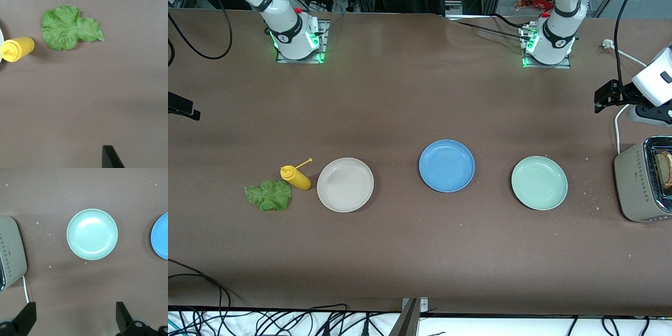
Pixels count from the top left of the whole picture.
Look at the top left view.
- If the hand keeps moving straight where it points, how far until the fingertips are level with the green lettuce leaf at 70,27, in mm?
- 373 millimeters along the approach axis.
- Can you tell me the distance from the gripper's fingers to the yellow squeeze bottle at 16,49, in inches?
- Distance is 11.2 inches.
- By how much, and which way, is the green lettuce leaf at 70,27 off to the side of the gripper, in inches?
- 1.7 inches right or so.
